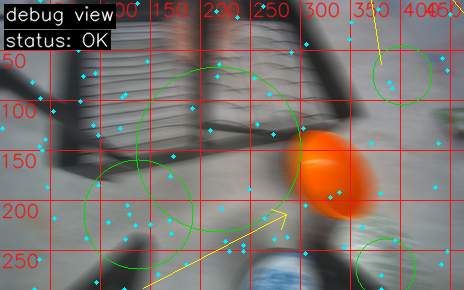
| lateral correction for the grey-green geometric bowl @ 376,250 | right |
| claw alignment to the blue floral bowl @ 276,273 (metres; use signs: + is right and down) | 0.060, 0.127 |
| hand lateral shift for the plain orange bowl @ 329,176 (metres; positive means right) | 0.160 |
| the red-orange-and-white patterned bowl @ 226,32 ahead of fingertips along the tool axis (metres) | 0.293 |
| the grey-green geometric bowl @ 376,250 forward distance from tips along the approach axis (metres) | 0.086 |
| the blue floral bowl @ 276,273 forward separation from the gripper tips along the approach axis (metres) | 0.050 |
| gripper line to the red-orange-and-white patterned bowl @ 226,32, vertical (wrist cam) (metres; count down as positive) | -0.132 |
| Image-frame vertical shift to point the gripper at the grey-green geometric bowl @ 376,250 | down |
